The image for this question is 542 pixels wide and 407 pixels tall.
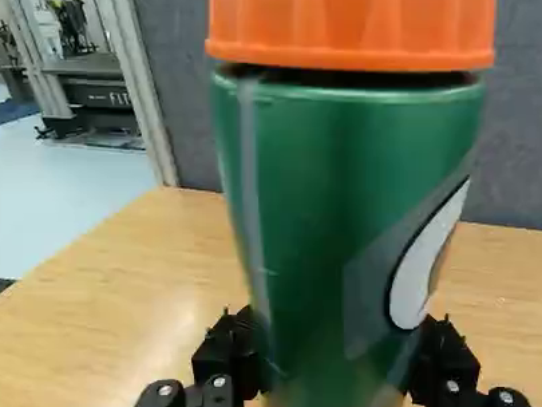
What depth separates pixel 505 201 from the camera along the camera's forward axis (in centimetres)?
51.3

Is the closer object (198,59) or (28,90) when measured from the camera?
(198,59)

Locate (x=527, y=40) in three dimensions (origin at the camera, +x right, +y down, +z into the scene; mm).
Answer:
(358, -231, 416)

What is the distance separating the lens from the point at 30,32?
2.815 meters

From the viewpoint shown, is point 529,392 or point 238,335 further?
point 529,392

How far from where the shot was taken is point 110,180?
2.503 m

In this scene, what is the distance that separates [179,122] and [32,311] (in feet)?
1.291

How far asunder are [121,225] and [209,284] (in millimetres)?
238

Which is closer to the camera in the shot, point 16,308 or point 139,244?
point 16,308

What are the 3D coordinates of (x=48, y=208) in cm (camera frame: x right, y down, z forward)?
(-129.4, 4.7, 218.4)

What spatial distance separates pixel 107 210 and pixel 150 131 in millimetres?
1596

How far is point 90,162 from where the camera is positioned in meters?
2.826

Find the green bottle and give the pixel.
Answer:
(341, 208)

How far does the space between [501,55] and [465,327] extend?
1.282ft

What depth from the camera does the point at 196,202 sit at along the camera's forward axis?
66.5 centimetres

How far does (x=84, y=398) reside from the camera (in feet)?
1.049

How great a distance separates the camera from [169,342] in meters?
0.369

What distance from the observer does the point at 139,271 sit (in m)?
0.487
